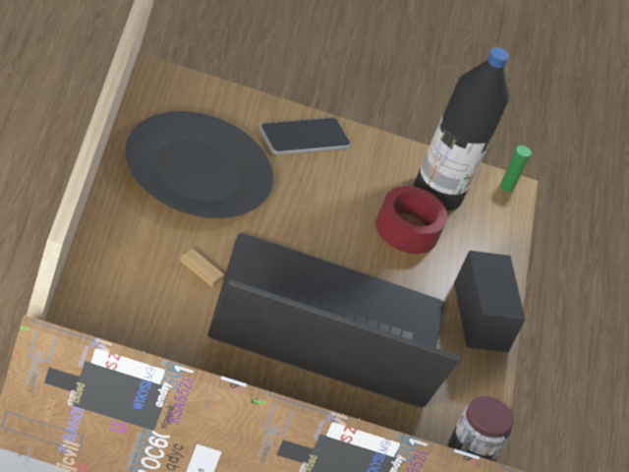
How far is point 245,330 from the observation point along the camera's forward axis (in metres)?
3.220

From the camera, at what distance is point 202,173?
11.574ft

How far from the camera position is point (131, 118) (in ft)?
11.741

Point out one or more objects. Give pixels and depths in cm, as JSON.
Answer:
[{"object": "cylinder", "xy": [515, 168], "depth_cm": 367.7}, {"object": "box", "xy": [488, 301], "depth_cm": 339.3}]

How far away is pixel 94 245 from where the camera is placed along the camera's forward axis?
10.996 ft

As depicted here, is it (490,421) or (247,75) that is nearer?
(490,421)

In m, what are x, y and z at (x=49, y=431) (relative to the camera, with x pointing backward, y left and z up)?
(-3.037, 0.368, -0.271)

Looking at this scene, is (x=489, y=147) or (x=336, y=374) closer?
(x=336, y=374)

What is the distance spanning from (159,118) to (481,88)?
0.528 metres

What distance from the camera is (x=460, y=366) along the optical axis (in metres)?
3.389

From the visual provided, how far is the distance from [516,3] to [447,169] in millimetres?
1994

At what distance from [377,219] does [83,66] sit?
4.865ft

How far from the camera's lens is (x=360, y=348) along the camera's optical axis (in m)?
3.161

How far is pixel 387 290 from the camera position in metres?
3.445

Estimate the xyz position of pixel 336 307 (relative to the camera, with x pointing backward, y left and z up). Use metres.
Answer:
(-3.387, -0.034, -0.110)

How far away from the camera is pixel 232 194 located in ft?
11.525

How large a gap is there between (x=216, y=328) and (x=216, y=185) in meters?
0.351

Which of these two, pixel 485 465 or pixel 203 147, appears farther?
pixel 203 147
